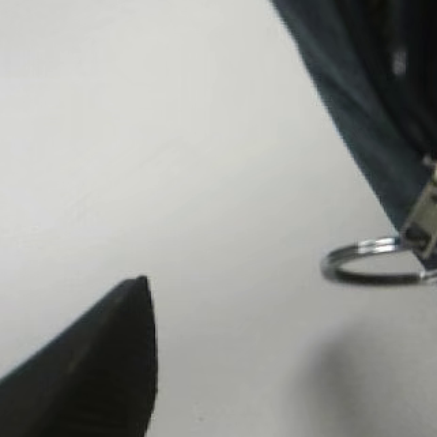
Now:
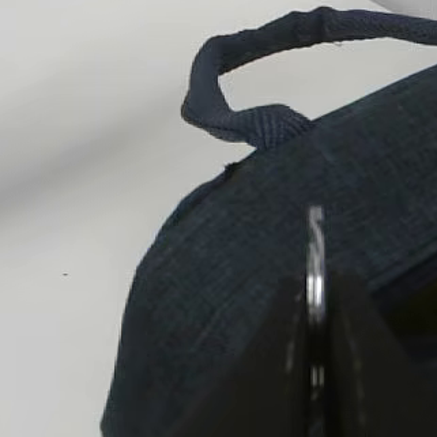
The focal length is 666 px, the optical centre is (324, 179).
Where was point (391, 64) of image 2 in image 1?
out of view
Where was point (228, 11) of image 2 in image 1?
out of view
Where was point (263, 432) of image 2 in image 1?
on the gripper
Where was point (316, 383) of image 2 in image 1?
on the gripper
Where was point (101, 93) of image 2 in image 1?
out of view
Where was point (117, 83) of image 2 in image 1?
out of view
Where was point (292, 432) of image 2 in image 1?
on the gripper
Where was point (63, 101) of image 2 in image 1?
out of view
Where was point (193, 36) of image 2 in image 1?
out of view
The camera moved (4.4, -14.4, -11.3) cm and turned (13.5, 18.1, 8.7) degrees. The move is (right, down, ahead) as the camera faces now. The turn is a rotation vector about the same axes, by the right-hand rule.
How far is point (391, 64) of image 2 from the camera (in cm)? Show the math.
Same point in image 1: out of view, so can't triangulate
Estimated depth ~ 56.6 cm
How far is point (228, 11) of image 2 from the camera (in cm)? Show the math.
Same point in image 1: out of view, so can't triangulate
Estimated depth ~ 64.6 cm
